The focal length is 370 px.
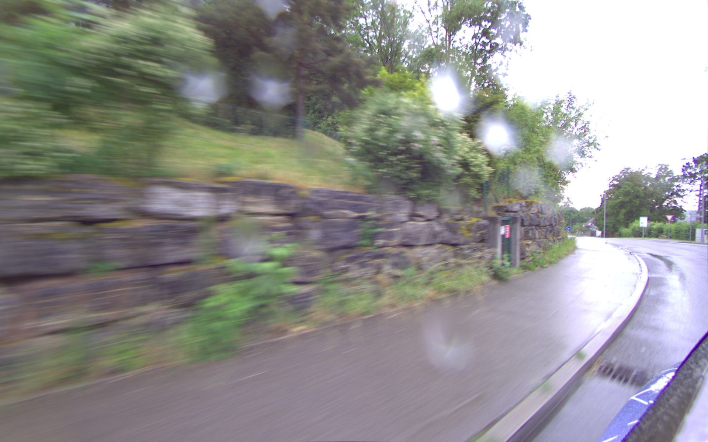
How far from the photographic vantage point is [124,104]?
13.8 ft

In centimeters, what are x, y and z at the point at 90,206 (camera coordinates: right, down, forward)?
(-235, -9, 333)

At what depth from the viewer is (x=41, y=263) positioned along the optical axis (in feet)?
9.73

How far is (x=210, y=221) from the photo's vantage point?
3.72 m

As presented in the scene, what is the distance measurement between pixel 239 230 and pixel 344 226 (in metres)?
1.63

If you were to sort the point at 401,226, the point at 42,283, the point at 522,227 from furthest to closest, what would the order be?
the point at 522,227 → the point at 401,226 → the point at 42,283

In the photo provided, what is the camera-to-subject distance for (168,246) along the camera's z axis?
3.67m

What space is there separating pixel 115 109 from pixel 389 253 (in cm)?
379

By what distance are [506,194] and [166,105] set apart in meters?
10.4

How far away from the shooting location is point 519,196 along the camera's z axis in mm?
11847

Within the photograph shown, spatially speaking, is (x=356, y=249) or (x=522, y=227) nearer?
(x=356, y=249)

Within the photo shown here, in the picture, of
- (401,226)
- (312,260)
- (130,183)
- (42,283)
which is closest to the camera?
(42,283)

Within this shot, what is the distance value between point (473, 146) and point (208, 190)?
6.56 m

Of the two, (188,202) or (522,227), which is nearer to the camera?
(188,202)

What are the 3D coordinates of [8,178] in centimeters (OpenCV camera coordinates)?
(-280, -31, 301)

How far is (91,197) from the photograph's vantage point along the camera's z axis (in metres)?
3.32

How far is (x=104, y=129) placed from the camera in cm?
382

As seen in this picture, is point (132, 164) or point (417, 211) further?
point (417, 211)

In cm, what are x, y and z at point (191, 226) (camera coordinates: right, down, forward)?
(-163, 10, 380)

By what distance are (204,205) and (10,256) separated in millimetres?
1626

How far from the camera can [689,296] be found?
7325 millimetres

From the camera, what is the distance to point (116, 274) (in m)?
3.32

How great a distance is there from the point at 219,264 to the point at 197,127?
550 centimetres
